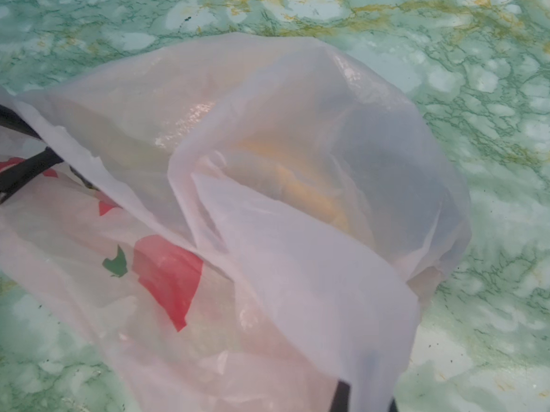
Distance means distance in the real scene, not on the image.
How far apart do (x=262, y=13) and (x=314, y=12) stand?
59 mm

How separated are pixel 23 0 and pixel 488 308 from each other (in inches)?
24.29

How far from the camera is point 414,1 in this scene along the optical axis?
0.292 meters

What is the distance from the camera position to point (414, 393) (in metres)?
0.219

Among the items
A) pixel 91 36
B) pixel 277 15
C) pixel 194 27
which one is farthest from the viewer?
pixel 91 36

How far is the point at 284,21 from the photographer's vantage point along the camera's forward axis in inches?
13.33

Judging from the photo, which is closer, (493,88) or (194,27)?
(493,88)

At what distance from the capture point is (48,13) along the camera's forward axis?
45.6cm

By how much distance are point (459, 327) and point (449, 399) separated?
47 millimetres

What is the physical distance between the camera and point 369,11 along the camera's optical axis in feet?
1.007

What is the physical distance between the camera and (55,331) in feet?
1.100

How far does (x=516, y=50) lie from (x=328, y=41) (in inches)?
7.22

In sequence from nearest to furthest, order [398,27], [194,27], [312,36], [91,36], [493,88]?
1. [493,88]
2. [398,27]
3. [312,36]
4. [194,27]
5. [91,36]

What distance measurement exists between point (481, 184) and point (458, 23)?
0.160 meters

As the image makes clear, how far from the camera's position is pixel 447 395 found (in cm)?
21.1

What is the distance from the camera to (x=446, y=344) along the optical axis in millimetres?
218

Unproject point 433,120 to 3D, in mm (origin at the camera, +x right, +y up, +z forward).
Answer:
(142, 73, 258)

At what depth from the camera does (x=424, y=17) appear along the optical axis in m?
0.284

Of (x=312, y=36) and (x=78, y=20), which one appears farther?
(x=78, y=20)

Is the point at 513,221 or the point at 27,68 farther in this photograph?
the point at 27,68

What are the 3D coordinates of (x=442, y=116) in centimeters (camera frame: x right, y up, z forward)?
(15.1, 7.6, 25.5)

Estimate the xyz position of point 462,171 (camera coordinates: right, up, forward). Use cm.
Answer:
(15.8, 2.7, 23.8)

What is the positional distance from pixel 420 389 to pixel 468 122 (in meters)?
0.208
